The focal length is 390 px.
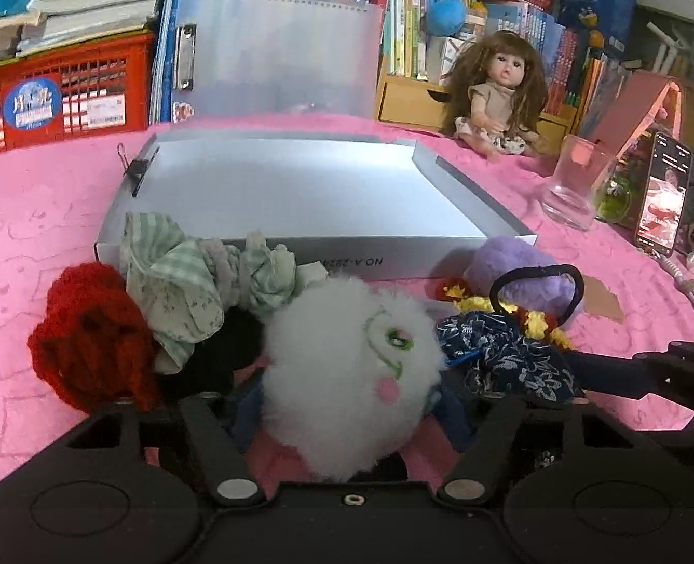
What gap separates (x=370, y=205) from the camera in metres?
0.33

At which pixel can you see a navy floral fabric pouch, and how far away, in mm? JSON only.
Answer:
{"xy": [505, 360], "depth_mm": 167}

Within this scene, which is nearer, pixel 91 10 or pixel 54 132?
pixel 91 10

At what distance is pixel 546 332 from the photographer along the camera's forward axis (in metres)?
0.20

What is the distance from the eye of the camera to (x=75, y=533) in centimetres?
3.9

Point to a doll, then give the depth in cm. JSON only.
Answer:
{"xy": [501, 90], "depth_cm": 57.4}

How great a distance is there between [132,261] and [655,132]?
1.965 feet

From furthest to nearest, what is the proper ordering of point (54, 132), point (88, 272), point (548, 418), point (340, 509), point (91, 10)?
point (54, 132) → point (91, 10) → point (88, 272) → point (548, 418) → point (340, 509)

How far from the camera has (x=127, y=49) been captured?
39.5 cm

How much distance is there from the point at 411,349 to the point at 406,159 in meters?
0.35

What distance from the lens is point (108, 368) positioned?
124 mm

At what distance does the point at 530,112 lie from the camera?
60.2cm

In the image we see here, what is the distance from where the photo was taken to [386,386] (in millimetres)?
130

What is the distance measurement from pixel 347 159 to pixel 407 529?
40.6 cm

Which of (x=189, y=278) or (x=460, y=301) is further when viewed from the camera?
(x=460, y=301)

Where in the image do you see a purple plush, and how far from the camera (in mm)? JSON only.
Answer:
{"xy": [498, 260], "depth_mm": 207}

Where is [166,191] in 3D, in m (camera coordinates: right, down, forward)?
(-0.153, -0.077, 0.298)

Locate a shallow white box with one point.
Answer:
[303, 246]

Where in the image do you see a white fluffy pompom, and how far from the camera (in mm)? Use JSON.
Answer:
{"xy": [349, 365], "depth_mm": 133}

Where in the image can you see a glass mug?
[578,185]

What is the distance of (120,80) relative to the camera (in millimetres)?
420

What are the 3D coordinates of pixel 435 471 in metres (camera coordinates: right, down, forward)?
(0.037, 0.081, 0.148)

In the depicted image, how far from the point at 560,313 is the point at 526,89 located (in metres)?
0.55
